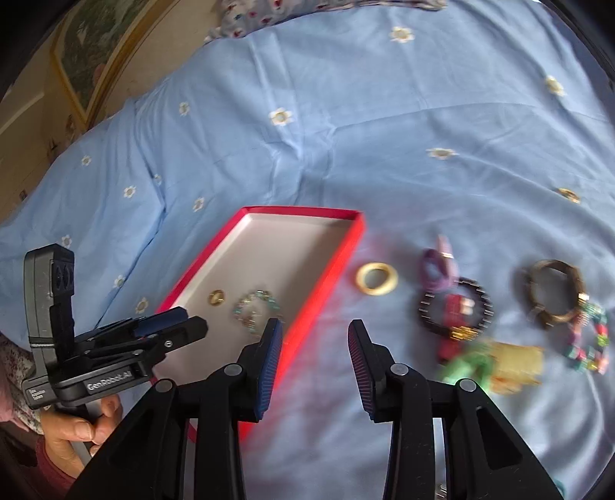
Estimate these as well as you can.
Can the camera see the sheet right now?
yes
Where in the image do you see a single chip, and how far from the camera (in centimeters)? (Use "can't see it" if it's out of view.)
can't see it
